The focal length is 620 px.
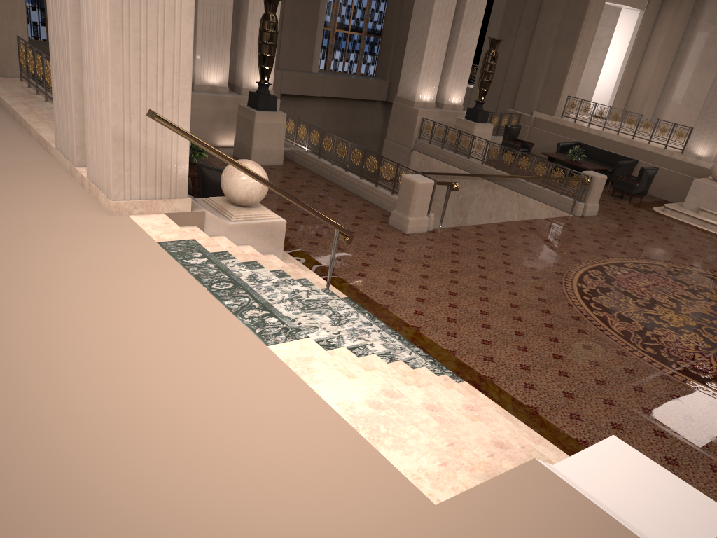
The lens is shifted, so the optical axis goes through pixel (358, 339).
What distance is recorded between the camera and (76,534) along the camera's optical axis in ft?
7.89

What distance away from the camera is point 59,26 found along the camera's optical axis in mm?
5701

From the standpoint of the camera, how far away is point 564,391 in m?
6.03

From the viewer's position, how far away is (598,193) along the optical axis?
12.4m

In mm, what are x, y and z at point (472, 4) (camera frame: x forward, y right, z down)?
(14909, 2750, -8099)

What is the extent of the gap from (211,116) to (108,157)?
731cm

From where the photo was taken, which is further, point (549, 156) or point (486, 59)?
point (549, 156)

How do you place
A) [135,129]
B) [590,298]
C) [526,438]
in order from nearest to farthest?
[526,438]
[135,129]
[590,298]

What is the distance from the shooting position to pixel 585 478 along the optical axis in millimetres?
3528

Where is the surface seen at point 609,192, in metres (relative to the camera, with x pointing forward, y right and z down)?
(14.95, 6.08, -3.56)

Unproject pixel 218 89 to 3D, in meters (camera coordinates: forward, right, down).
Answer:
(12.09, -2.74, -4.91)

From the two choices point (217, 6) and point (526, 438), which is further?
point (217, 6)

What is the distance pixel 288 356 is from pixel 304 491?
3.90ft

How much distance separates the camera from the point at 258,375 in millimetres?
3603

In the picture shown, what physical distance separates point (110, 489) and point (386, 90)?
22.2 m

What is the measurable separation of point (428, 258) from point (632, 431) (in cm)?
397

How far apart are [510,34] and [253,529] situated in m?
19.3

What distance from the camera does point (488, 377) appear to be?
6.03 meters

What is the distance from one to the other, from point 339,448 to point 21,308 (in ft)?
7.29

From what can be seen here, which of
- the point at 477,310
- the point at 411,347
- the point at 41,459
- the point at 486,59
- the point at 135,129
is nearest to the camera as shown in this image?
the point at 41,459

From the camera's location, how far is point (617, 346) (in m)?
7.18

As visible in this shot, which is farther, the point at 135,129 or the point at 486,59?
the point at 486,59

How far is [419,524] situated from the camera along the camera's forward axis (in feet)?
9.08
